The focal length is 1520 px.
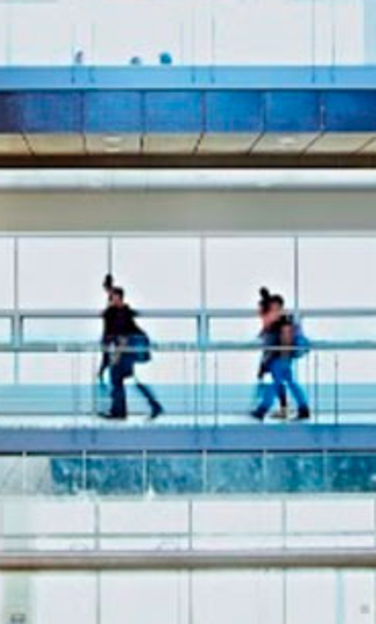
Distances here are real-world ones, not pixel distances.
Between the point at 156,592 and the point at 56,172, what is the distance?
1684 centimetres

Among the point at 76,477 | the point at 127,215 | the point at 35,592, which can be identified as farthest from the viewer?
the point at 127,215

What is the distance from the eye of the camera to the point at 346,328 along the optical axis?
22403 millimetres

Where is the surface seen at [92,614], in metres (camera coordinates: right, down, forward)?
(-0.20, 0.63, 3.21)

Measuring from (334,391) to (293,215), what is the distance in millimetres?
6159

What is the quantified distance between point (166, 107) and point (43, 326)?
6262 millimetres

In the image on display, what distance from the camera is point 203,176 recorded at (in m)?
20.5

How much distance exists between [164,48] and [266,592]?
47.1 feet

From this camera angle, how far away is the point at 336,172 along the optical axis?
65.6 ft

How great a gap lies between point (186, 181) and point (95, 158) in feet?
7.02

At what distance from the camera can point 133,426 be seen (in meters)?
16.2

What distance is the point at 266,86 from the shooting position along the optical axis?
1677 cm

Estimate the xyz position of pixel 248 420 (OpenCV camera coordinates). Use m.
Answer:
(0.64, 1.14, 16.09)

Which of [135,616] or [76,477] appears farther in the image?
[76,477]

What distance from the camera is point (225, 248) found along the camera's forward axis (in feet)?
73.1

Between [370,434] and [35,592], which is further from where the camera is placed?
[370,434]

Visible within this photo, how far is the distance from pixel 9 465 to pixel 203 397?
2.16 meters

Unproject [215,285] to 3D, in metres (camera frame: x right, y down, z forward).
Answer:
(0.41, -0.39, 22.31)

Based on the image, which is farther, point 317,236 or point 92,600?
point 317,236

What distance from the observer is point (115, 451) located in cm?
1619

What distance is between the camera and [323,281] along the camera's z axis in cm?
2241

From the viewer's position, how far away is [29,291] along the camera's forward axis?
22.3 metres

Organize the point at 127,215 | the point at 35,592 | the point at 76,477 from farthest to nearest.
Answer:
the point at 127,215, the point at 76,477, the point at 35,592
